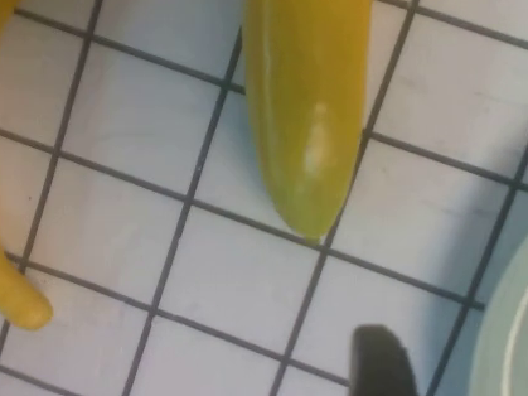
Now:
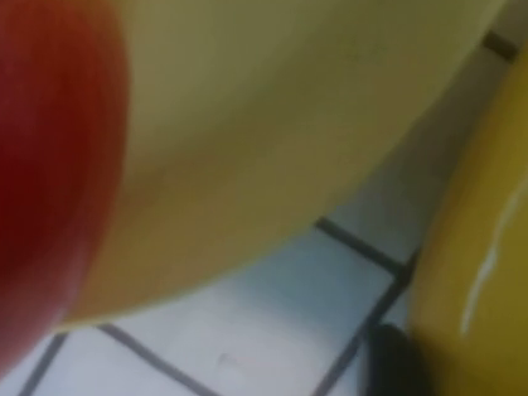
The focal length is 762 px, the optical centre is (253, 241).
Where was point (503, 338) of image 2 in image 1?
out of view
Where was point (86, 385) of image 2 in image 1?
out of view
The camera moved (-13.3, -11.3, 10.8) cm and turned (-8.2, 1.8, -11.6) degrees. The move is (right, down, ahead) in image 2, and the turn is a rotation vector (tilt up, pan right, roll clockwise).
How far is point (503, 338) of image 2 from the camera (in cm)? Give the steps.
In image 1: out of view, so can't triangulate
Depth by eye ≈ 9.8 cm
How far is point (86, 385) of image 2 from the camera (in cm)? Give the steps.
In image 1: out of view, so can't triangulate
Depth by eye ≈ 16.3 cm
